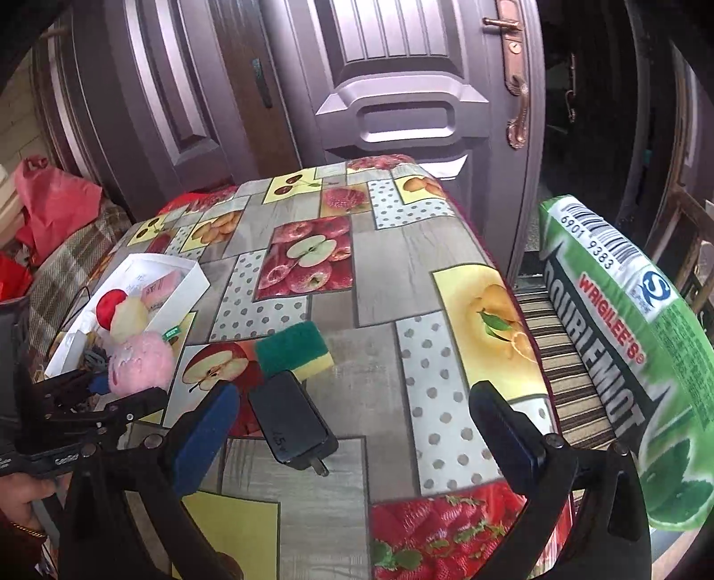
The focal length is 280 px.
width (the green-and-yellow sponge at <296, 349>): 5.8cm
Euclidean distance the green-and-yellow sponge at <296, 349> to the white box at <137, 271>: 43.3cm
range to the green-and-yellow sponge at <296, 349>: 22.3cm
